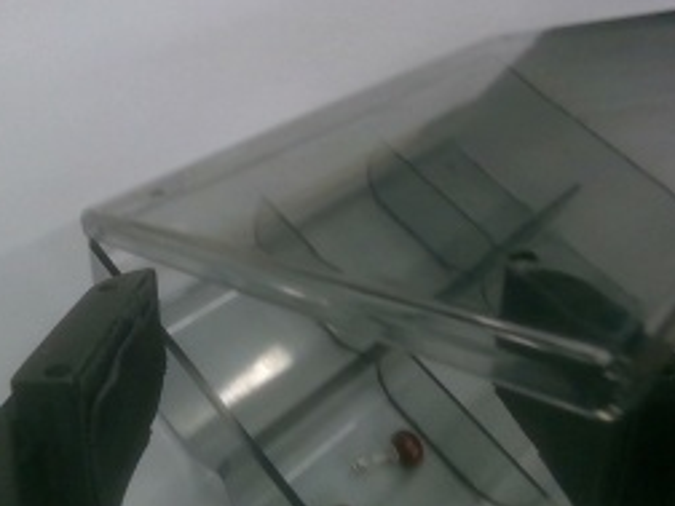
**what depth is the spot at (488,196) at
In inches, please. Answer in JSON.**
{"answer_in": 10.2}

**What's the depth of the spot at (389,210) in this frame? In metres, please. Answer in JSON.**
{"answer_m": 0.237}

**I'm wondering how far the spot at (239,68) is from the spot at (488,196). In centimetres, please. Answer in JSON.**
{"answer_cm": 12.6}

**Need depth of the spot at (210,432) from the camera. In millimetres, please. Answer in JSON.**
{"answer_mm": 163}

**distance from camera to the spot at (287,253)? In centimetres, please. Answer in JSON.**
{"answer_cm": 20.7}

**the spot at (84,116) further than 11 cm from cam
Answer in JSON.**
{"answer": true}

